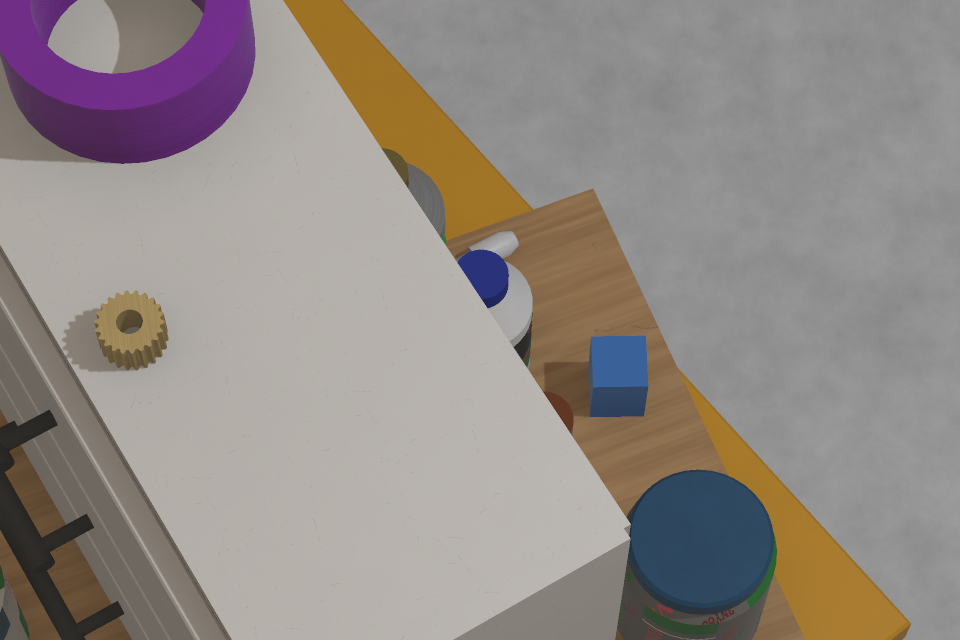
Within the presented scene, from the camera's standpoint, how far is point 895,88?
268.6 centimetres

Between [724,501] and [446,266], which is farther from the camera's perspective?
[724,501]

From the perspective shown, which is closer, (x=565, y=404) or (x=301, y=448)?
(x=301, y=448)

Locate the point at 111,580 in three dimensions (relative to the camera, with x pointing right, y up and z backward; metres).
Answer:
(-0.192, -0.136, -1.423)

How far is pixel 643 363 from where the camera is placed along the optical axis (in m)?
1.55

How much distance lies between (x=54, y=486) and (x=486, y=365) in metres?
0.39

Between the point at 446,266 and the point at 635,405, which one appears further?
the point at 635,405

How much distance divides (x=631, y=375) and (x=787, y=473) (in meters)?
0.99

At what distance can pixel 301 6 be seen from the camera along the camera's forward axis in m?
1.70

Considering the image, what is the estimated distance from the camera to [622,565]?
115.3 cm

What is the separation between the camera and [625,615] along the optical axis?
1.49 m

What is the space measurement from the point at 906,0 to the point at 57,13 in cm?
163.3

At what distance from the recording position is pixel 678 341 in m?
2.57

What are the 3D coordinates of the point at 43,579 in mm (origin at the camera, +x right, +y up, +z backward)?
(-234, -139, -1463)

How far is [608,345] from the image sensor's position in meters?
1.56

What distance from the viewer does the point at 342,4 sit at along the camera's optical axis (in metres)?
1.70

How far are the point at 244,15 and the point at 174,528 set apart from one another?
0.22m

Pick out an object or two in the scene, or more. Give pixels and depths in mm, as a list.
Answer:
- jar [697,560]: 1431 mm
